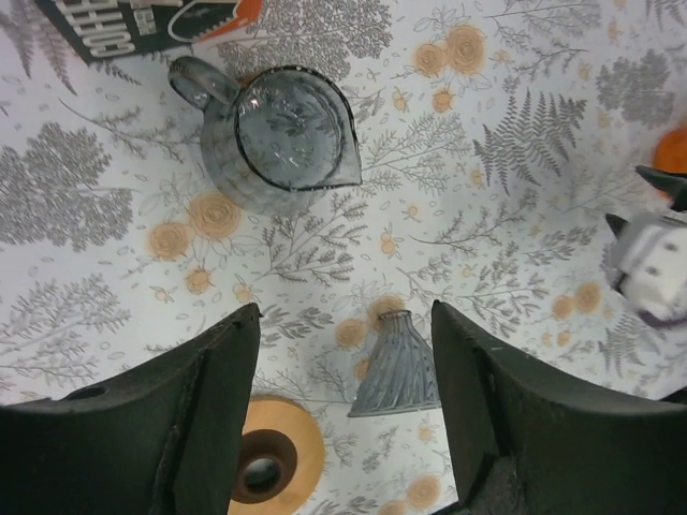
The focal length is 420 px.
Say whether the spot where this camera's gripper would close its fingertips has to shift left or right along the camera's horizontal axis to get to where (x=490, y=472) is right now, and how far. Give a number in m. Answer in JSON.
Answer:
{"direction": "right", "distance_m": 0.032}

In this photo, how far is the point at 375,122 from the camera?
0.376 meters

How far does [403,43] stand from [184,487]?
15.28 inches

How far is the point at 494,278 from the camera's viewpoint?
44.3 cm

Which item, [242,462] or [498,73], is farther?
[498,73]

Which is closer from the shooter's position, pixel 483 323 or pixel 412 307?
pixel 412 307

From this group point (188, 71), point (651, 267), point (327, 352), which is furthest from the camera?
point (327, 352)

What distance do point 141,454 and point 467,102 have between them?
41.5 cm

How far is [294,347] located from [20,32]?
0.992 feet

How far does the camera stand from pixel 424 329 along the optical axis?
1.379 ft

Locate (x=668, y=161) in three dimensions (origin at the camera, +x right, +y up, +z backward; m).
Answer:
(0.393, 0.120, -0.514)

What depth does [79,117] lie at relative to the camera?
29.7 centimetres

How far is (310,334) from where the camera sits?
37.8cm

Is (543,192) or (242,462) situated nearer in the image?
(242,462)

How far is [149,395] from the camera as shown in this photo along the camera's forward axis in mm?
71

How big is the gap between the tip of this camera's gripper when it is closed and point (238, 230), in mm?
220

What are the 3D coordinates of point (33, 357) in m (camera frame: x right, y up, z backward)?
(-0.231, -0.073, -0.304)

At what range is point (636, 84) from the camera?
48.3 cm

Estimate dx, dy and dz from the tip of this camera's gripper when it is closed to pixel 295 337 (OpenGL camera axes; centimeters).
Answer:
(-4.6, -5.0, -22.5)

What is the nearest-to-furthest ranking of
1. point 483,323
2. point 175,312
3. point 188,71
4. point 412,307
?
point 188,71 → point 175,312 → point 412,307 → point 483,323

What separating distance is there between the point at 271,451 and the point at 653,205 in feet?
1.720

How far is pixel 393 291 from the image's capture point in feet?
1.321

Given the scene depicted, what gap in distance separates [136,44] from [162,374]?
0.914ft

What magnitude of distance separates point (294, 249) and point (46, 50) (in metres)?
0.224

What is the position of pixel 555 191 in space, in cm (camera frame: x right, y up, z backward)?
(22.5, 7.4, -45.9)

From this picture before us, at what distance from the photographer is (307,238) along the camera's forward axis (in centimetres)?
36.7

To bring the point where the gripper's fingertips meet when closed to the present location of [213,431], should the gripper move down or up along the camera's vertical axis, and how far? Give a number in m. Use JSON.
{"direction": "down", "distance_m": 0.021}
